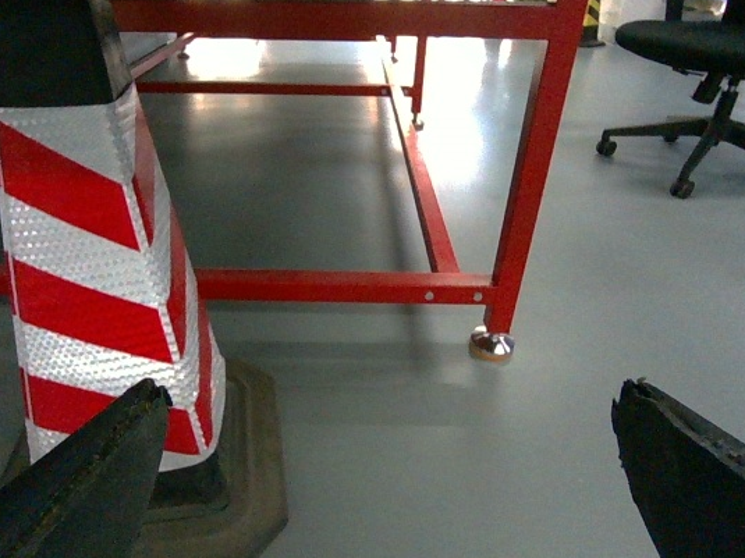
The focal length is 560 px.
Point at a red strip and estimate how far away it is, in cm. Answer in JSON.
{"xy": [42, 178], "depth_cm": 49.1}
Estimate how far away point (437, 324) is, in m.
1.080
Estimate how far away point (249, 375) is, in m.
0.895
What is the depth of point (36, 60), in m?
0.456
